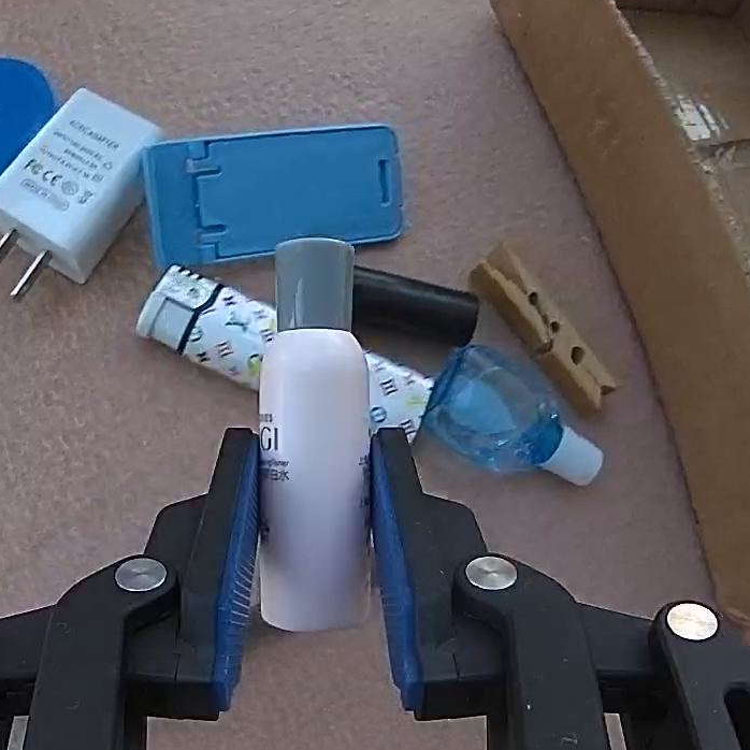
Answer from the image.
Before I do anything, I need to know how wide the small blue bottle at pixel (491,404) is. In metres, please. about 0.030 meters
